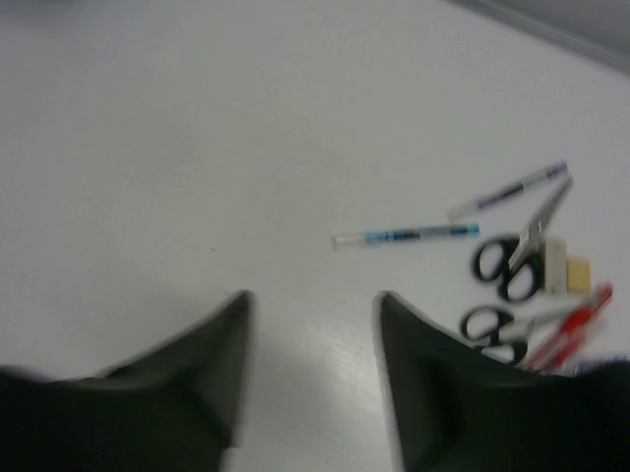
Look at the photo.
Camera distance of point (395, 42)? 0.447 metres
Camera distance of point (341, 421)? 0.320 metres
Camera distance of point (347, 383)? 0.329 metres
Camera distance of point (597, 49)? 0.471 metres
Camera distance of point (433, 101)? 0.423 metres
